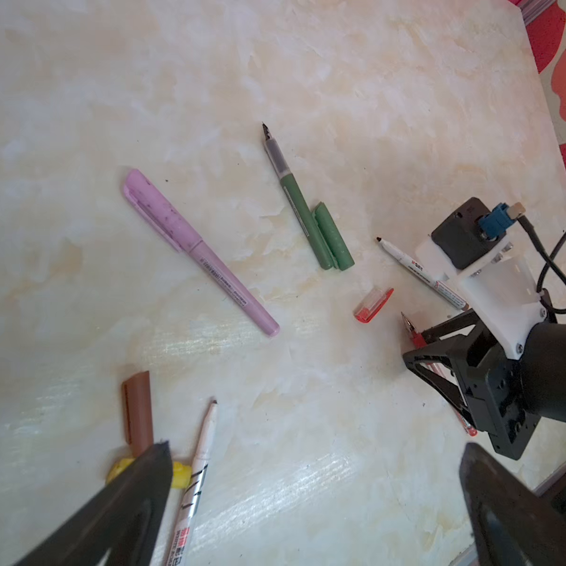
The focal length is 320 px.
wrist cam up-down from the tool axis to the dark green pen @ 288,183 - Up: 3.5 cm
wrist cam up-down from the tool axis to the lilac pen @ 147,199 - Up: 3.8 cm
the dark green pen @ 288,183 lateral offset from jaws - Left: 1.8 cm
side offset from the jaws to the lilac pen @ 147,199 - Left: 10.3 cm
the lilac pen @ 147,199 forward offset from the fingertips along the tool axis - 14.0 cm
